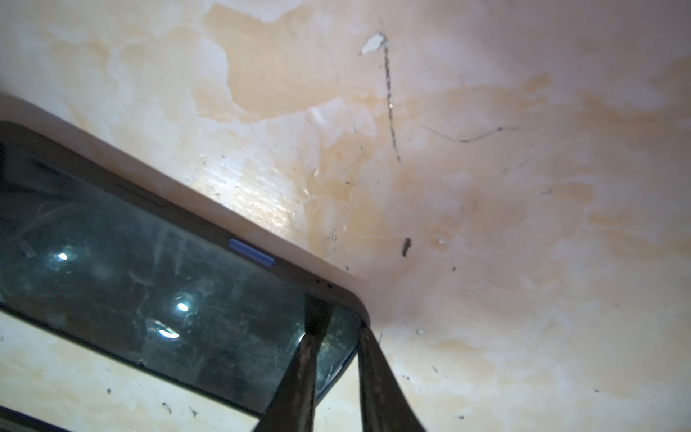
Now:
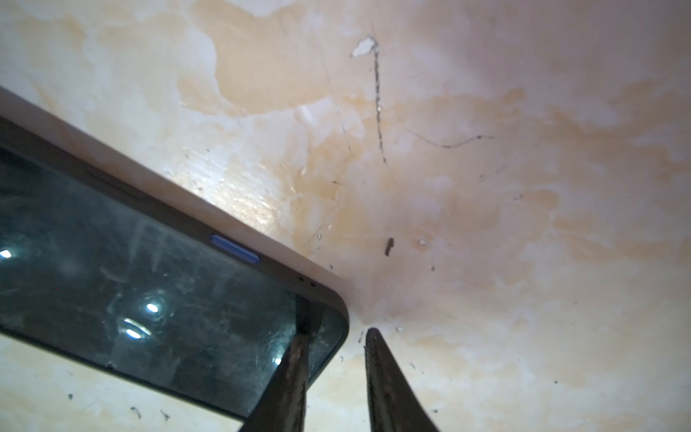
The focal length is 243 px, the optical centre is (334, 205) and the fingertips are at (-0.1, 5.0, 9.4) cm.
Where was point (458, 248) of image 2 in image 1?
[481, 248]
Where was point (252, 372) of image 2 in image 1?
[272, 372]
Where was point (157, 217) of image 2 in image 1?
[177, 223]
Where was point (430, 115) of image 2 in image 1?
[445, 109]
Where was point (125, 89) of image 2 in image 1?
[146, 102]
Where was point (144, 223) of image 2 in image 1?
[166, 229]
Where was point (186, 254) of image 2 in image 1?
[205, 258]
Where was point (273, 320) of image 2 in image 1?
[291, 322]
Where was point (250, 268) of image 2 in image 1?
[265, 271]
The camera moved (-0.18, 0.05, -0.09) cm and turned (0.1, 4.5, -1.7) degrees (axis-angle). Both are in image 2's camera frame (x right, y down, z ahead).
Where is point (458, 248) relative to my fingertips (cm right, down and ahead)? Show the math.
Match in image 1: (481, 248)
Lens distortion: small
With the camera's turn undone = (481, 248) rotated by (-0.1, -4.5, 1.7) degrees = (455, 250)
Disparity in x = 455 − 458 = -3 px, too small to triangulate
Estimated depth ≈ 9.2 cm
Right of the camera = (x − centre x) × depth ÷ focal length = (458 − 334) × 9.2 ÷ 243 = 4.7 cm
Down from the camera = (y − centre y) × depth ÷ focal length = (248 − 205) × 9.2 ÷ 243 = 1.6 cm
From the fingertips = (right, down, depth) − fingertips = (4.7, 1.6, 9.2) − (-0.1, 5.0, 9.4) = (4.8, -3.4, -0.2) cm
If I closed now, would that point be between the fingertips? no
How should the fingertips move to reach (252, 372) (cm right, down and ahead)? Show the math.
Match in image 1: (272, 372)
Lens distortion: small
With the camera's turn undone = (272, 372) rotated by (-0.1, -4.5, 1.7) degrees = (246, 374)
Disparity in x = 246 − 252 = -6 px, too small to triangulate
Estimated depth ≈ 10.2 cm
Right of the camera ≈ -3.5 cm
Down from the camera ≈ 6.6 cm
From the fingertips = (right, down, depth) − fingertips = (-3.5, 6.6, 10.2) − (-0.1, 5.0, 9.4) = (-3.4, 1.6, 0.8) cm
If I closed now, would that point be between the fingertips? maybe
